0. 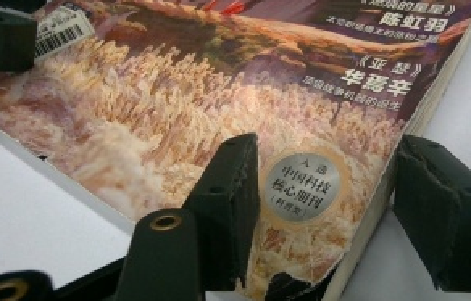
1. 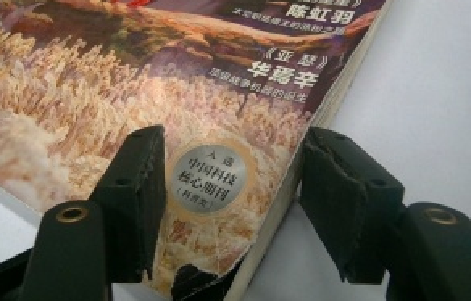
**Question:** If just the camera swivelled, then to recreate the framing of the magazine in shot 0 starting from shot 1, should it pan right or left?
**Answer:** Left.

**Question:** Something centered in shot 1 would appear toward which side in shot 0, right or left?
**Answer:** Right.

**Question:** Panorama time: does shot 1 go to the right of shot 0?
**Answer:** Yes.

